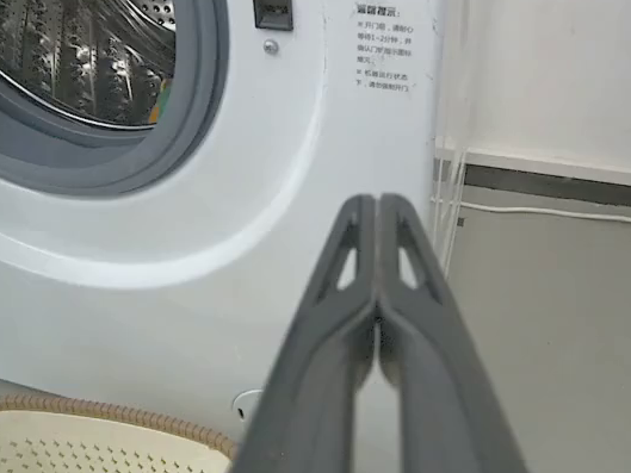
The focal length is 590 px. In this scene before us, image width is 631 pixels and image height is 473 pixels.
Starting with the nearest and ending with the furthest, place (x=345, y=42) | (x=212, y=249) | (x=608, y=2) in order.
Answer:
(x=345, y=42) < (x=212, y=249) < (x=608, y=2)

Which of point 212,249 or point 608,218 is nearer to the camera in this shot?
point 212,249

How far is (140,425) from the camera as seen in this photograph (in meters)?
0.513

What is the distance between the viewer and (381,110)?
0.317 meters

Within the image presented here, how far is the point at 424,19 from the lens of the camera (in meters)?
0.277

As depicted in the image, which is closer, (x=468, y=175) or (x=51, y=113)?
(x=51, y=113)

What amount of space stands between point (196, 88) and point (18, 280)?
0.971 ft

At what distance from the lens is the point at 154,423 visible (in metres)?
0.512

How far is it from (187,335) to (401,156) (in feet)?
0.904

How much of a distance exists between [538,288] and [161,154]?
0.566 meters

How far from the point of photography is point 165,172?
0.432 m

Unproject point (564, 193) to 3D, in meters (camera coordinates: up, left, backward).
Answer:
(0.069, -0.398, -0.901)

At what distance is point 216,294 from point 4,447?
0.854 ft

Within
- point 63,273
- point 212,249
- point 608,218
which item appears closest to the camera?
point 212,249

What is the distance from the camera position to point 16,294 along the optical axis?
56.7 centimetres

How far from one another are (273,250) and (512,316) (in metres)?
0.452

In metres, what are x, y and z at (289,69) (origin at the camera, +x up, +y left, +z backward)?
(0.100, 0.016, -0.341)

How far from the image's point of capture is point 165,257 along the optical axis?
0.490 m

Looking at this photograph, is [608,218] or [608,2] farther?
[608,218]

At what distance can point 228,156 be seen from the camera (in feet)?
1.320

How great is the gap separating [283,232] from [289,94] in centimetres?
9.8

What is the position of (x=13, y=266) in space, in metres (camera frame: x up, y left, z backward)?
(-0.024, 0.267, -0.539)

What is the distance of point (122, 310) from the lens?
524 mm
